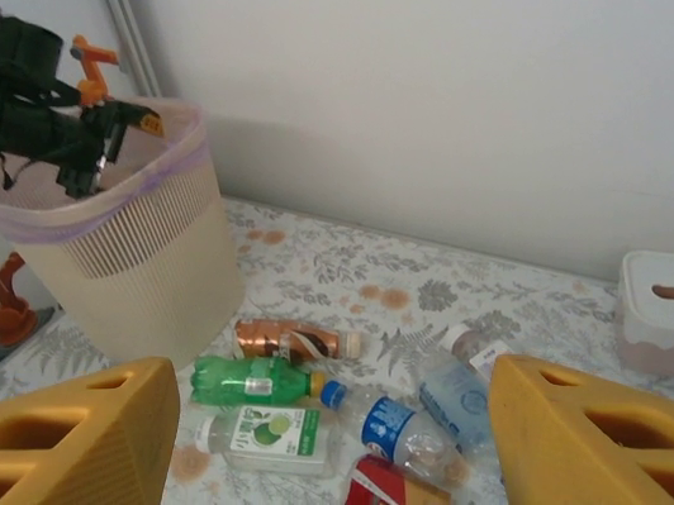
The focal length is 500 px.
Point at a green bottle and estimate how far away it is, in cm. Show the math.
Location: (223, 381)
Endpoints: (191, 380), (324, 380)
Size in the image = 324 - 191 = 133 px
Real size ≈ 16.0 cm
Depth = focal length · real size / size in the image = 500 · 16.0 / 133 = 60.2 cm
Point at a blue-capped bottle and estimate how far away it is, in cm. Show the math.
Location: (400, 434)
Endpoints: (322, 392), (468, 469)
Size in the image = √((468 - 322)² + (469 - 392)²) = 165 px
Real size ≈ 17.5 cm
Depth = focal length · real size / size in the image = 500 · 17.5 / 165 = 53.0 cm
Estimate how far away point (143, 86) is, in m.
0.939
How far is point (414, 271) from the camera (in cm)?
77.3
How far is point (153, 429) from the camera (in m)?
0.084
